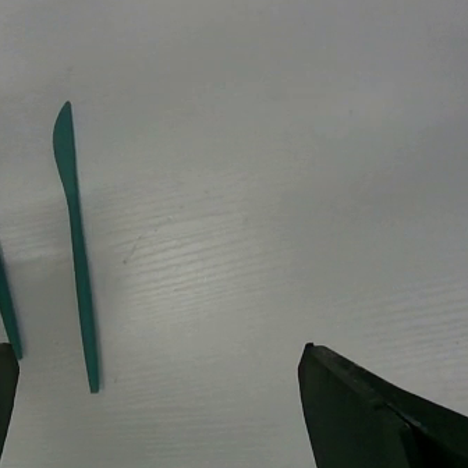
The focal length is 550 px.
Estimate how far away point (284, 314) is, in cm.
28.8
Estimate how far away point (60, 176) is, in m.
0.348
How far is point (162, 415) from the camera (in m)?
0.298
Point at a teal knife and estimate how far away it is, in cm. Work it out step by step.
Position in the image: (64, 133)
Edges: (60, 110), (92, 392)
Apparent size = sqrt((92 - 60)**2 + (392 - 110)**2) = 284 px
Actual size ~ 18.2 cm
Depth = focal length * actual size / apparent size = 550 * 18.2 / 284 = 35.2 cm
